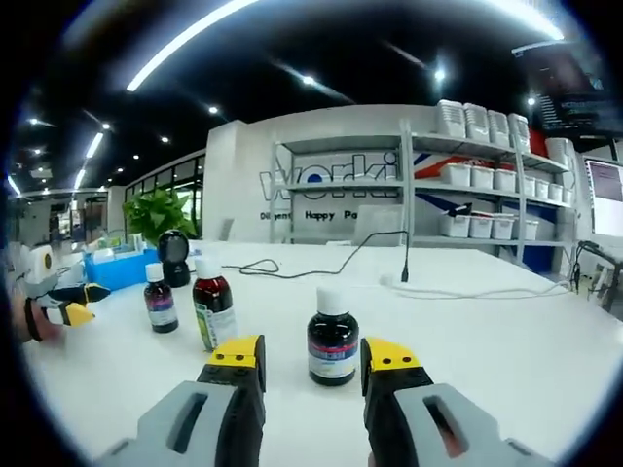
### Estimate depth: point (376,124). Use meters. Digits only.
2.40

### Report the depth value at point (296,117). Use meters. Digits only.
2.72

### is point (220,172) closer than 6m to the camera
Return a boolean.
True

